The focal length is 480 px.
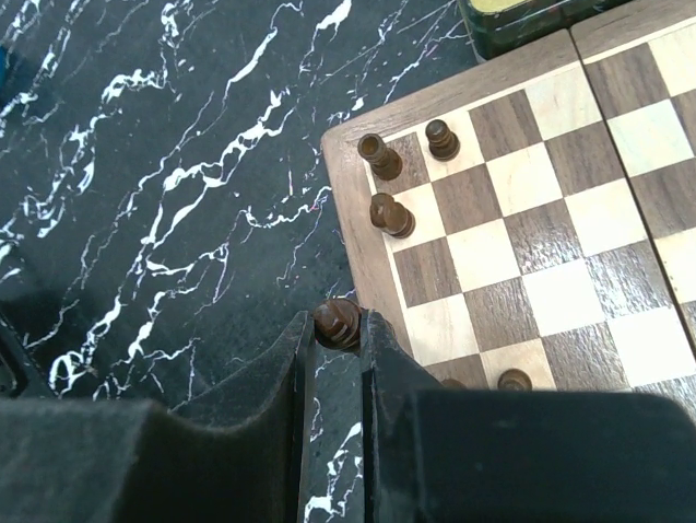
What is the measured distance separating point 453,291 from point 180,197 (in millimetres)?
213

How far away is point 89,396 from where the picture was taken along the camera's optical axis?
13.82 inches

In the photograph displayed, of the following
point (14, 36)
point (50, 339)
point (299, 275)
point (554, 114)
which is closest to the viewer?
point (554, 114)

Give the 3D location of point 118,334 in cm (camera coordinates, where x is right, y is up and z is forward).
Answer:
(-16.7, -5.3, 34.8)

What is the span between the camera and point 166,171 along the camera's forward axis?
0.353 m

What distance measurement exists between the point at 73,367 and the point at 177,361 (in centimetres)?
9.7

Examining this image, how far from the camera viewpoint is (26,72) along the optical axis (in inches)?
16.95

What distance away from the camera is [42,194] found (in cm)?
40.1

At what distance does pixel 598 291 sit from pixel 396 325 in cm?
9.8

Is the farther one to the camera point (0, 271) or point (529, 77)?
point (0, 271)

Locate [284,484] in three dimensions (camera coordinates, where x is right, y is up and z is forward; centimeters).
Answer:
(-1.0, -3.6, 7.7)

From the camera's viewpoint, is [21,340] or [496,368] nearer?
[496,368]

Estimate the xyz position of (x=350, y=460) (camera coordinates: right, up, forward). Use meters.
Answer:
(0.001, -0.115, 0.272)

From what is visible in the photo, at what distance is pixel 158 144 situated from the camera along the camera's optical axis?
0.360 meters

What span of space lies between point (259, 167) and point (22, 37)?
30.0cm

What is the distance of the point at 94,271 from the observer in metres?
0.366

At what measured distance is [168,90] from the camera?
1.195 feet

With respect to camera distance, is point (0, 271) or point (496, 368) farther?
point (0, 271)

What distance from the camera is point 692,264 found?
0.201 m

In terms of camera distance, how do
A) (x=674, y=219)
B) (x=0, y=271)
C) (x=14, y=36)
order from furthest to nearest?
(x=14, y=36) → (x=0, y=271) → (x=674, y=219)

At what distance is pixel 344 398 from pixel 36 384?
0.857 ft

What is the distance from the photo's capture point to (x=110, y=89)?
0.388 meters

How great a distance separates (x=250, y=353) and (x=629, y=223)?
0.227 m
